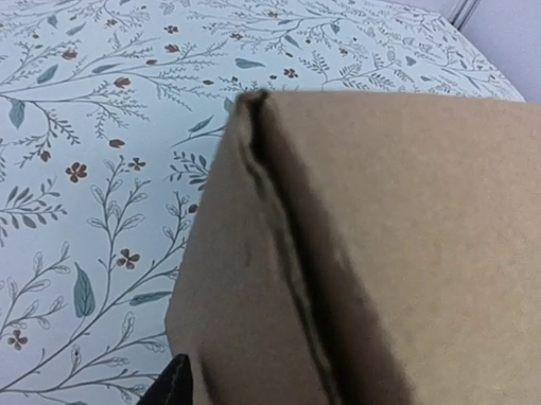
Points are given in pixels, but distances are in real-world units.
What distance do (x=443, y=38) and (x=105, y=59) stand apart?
1.901 feet

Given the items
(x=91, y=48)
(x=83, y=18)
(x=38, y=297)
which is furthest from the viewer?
(x=83, y=18)

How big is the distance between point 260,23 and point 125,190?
0.289m

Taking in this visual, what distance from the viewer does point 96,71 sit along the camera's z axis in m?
0.295

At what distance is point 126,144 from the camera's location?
0.854 ft

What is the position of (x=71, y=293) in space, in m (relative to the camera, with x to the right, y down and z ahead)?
(-0.119, 0.056, 0.191)

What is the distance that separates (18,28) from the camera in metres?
0.305

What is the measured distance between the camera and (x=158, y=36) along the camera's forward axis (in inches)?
13.65

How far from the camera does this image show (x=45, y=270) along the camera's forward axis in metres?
0.192

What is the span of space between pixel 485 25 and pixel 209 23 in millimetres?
627

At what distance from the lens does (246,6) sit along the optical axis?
431 millimetres

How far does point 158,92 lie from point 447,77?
0.413m

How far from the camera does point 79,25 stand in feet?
1.078

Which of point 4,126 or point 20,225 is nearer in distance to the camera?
point 20,225

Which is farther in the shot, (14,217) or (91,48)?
(91,48)

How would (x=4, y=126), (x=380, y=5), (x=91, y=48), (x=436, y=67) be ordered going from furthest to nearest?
(x=380, y=5)
(x=436, y=67)
(x=91, y=48)
(x=4, y=126)

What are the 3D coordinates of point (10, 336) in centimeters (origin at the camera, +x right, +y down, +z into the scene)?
(-15.1, 8.0, 16.4)

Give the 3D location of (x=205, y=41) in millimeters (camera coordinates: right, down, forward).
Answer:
(-71, -174, 361)

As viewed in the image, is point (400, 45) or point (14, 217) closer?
point (14, 217)

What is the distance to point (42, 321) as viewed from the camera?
0.577 ft

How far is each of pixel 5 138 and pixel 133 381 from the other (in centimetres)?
20.9

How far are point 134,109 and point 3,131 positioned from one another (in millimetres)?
114

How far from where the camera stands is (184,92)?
1.009 feet
